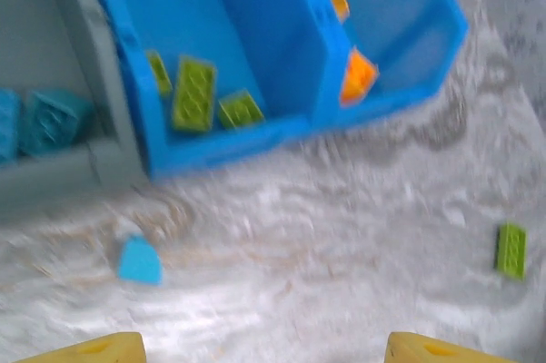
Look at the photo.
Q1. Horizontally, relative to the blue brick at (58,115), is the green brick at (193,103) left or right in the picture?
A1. right

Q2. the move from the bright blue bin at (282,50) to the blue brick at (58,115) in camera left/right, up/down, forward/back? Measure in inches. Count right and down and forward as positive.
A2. (-6.7, 2.7, -1.6)

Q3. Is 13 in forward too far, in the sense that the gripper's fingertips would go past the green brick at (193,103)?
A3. Yes

